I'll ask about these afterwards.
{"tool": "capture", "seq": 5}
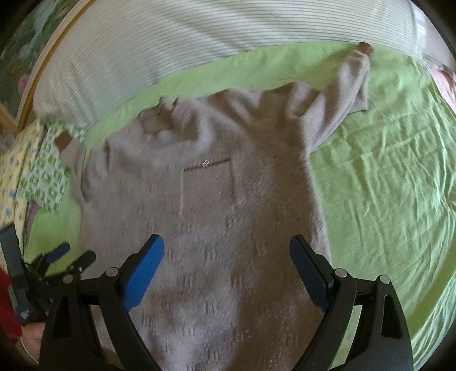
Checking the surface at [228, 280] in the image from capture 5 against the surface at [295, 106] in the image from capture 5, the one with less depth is the surface at [228, 280] in the image from capture 5.
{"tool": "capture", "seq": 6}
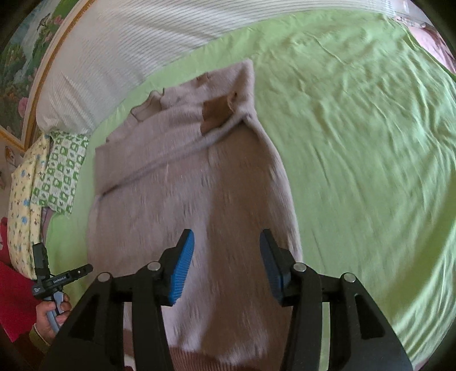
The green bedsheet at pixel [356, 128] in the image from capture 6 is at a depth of 16.6 cm.
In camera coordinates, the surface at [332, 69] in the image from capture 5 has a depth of 25.7 cm.
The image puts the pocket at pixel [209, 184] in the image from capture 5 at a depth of 25.9 cm.
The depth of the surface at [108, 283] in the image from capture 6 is 6.0 cm.
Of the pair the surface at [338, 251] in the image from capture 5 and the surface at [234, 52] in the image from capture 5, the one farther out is the surface at [234, 52] in the image from capture 5.
